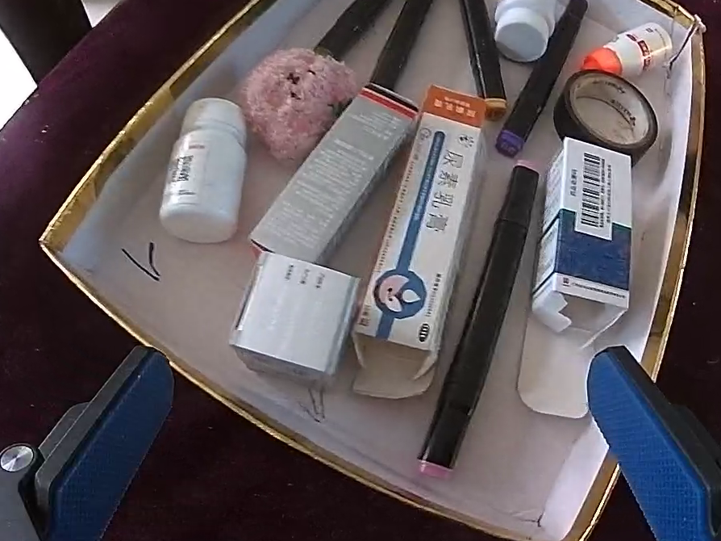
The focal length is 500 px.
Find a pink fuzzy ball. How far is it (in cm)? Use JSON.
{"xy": [299, 102], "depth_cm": 21.6}
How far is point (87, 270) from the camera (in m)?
0.20
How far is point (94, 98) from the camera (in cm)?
23.7
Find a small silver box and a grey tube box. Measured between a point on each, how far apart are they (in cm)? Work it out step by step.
Small silver box: at (295, 325), depth ≈ 15.4 cm
Grey tube box: at (339, 171), depth ≈ 20.0 cm
Offset in the image plane ≈ 5.3 cm
Depth offset = 20.0 − 15.4 = 4.6 cm
Straight-line distance = √(offset in the image plane² + depth offset²) = √(5.3² + 4.6²) = 7.0 cm
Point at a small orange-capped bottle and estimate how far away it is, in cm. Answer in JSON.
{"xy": [631, 48], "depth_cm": 25.5}
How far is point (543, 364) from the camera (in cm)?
19.3
